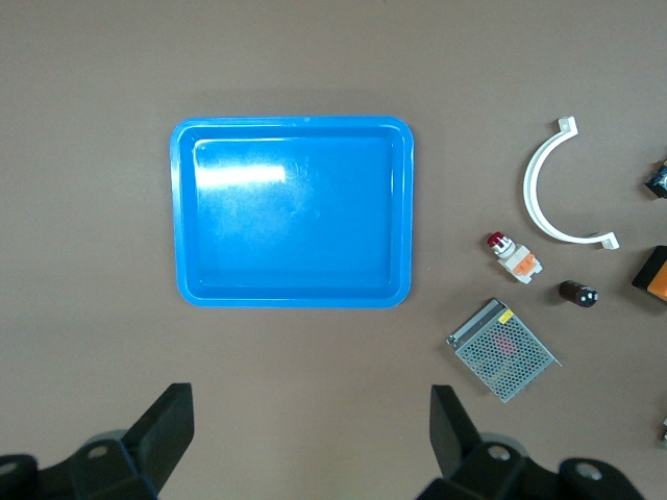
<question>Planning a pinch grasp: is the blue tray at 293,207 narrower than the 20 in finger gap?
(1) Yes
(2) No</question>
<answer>1</answer>
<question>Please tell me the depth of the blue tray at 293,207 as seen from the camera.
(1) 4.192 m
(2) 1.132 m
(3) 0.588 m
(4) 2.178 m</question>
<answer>3</answer>
